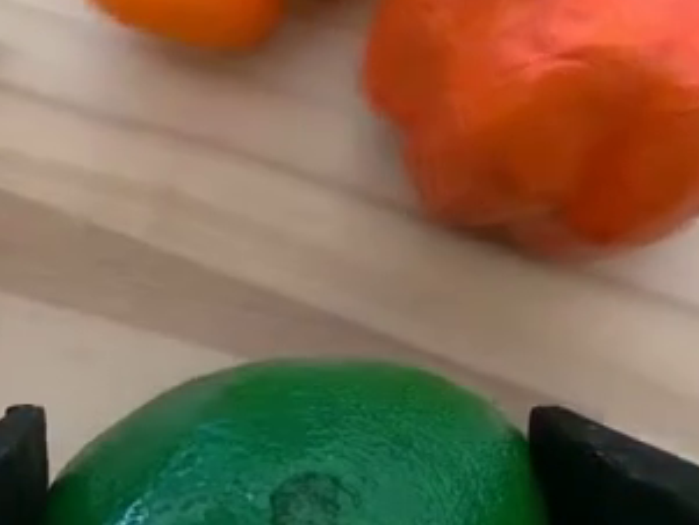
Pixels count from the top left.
Question: The point at (x=242, y=523) or the point at (x=31, y=277): which one is nearer the camera? Answer in a sentence.
Answer: In the depth comparison of the point at (x=242, y=523) and the point at (x=31, y=277), the closer one is the point at (x=242, y=523).

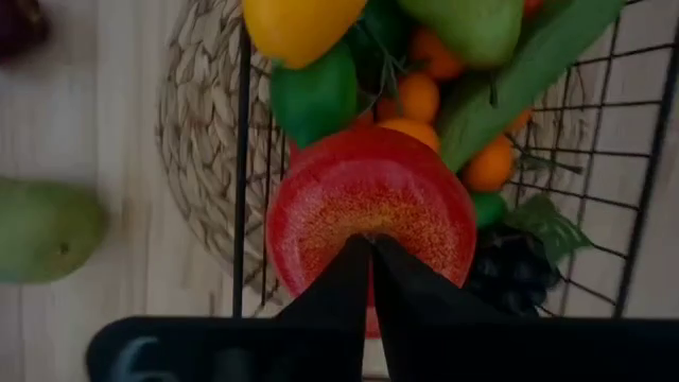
Question: The point at (x=364, y=290) or the point at (x=307, y=16): which one is nearer the camera? Answer in a sentence.
Answer: In the depth comparison of the point at (x=364, y=290) and the point at (x=307, y=16), the closer one is the point at (x=364, y=290).

